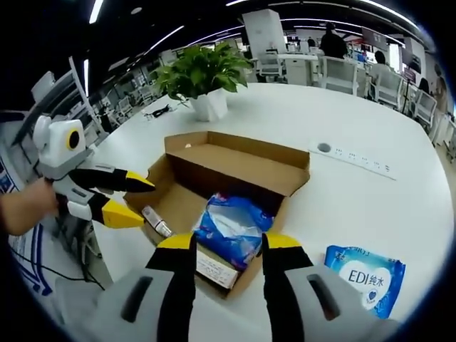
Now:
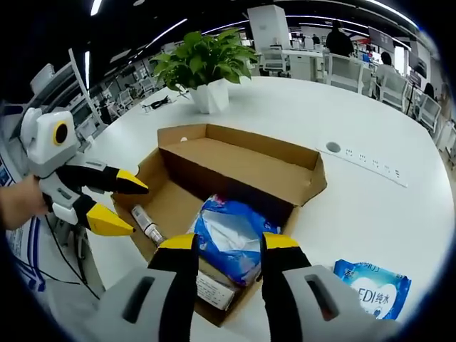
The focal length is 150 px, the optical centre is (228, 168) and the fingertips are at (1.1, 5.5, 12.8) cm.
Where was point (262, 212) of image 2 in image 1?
[259, 205]
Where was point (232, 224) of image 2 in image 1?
[234, 215]
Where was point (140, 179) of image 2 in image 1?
[149, 181]
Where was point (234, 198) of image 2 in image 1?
[234, 194]
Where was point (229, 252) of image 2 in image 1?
[232, 237]
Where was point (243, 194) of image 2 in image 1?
[242, 190]
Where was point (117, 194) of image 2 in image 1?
[127, 193]
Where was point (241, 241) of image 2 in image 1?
[242, 228]
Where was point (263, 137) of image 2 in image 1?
[260, 142]
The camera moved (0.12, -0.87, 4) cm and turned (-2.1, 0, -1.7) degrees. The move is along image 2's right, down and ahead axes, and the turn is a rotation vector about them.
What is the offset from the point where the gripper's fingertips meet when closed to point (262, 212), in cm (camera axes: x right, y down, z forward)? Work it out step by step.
Same point in image 1: (259, 205)
Lens distortion: too large to triangulate
Estimated depth ≈ 19.4 cm
Right of the camera ≈ 4.6 cm
Down from the camera ≈ 6.0 cm
Offset = (right, down, depth) - fingertips = (4.6, 6.0, 19.4) - (1.1, 5.5, 12.8) = (3.5, 0.5, 6.6) cm
Would the fingertips close on that exact spot? no
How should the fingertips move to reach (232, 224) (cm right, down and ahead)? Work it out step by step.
Same point in image 1: (234, 215)
Lens distortion: small
With the camera's turn undone = (234, 215) rotated by (2.1, 0, 1.7) degrees = (233, 209)
Disparity in y = 209 - 224 = -15 px
Pixels from centre = 209 - 168 = 41 px
Depth = (focal length · move down - pixels from centre · move ahead) / disparity = (150 · (-0.87) - 41 · 4) / (-15) = (-130.5 - 164) / (-15) = -294.5 / (-15) = 19.6 cm
Right of the camera ≈ 0.5 cm
Down from the camera ≈ 7.7 cm
Offset = (right, down, depth) - fingertips = (0.5, 7.7, 19.6) - (1.1, 5.5, 12.8) = (-0.6, 2.2, 6.8) cm
Would the fingertips close on that exact spot? no
